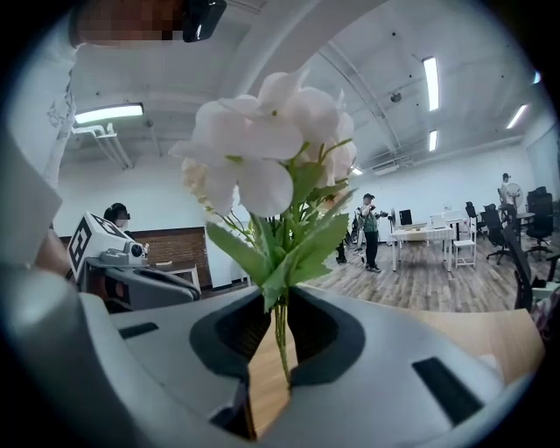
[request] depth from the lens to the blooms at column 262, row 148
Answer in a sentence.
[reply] That's 0.07 meters.
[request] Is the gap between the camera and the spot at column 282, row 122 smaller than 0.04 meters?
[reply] No.
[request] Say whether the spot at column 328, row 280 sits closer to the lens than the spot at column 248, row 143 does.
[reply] No.
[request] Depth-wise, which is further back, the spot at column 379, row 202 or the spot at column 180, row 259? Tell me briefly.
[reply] The spot at column 379, row 202, by depth.
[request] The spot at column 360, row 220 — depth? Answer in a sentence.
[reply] It's 2.50 meters away.
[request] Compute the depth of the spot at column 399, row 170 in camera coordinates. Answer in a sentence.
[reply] It's about 3.60 meters away.
